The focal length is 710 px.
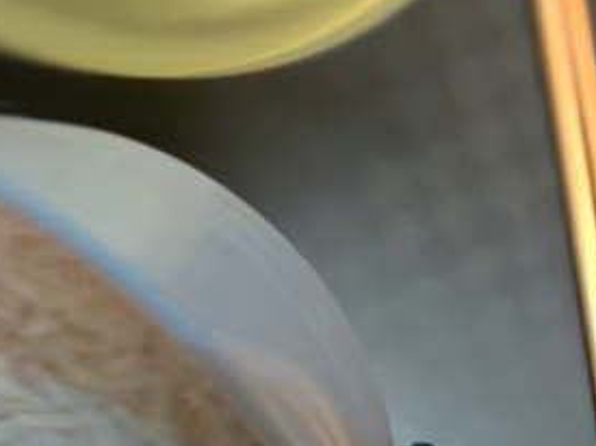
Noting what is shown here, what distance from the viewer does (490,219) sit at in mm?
208

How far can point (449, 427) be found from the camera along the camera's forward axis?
213 millimetres

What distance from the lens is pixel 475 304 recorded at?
210 mm

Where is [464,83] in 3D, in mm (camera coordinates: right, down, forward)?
(49, -41, 203)

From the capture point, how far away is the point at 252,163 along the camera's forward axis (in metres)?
0.198

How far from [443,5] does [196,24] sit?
7.0 cm

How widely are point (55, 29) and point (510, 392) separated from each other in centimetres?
16.4

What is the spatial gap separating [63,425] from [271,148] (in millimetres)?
104

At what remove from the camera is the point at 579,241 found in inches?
8.25

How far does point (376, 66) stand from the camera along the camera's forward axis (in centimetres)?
20.0

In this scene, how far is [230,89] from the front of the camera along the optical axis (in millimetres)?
196

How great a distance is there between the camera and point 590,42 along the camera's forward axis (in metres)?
0.202

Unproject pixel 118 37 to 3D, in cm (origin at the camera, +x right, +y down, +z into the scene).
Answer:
(-4.4, -4.6, 18.1)

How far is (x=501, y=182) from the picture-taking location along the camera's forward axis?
207 mm

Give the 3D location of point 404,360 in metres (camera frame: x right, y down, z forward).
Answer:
(0.032, 0.041, 0.209)

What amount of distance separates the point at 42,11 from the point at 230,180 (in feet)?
0.203
